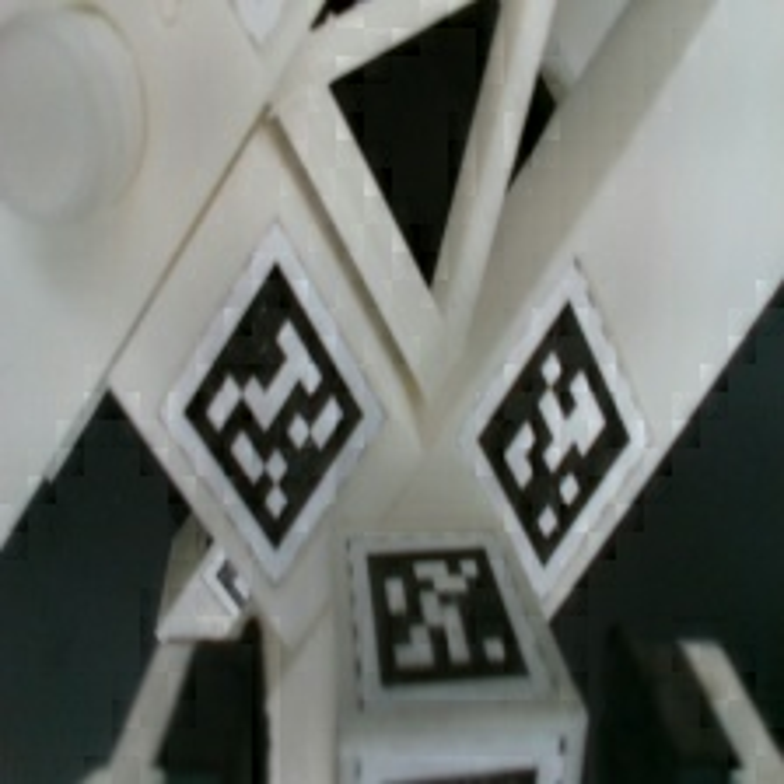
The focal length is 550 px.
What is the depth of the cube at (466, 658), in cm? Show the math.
Actual size ≈ 3.2 cm
Edges: (341, 658), (558, 658)
Size in the image = 558 - 341 = 217 px
Depth = focal length * actual size / size in the image = 550 * 3.2 / 217 = 8.1 cm
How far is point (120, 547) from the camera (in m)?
0.19
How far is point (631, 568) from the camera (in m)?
0.22
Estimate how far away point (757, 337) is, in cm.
20.7
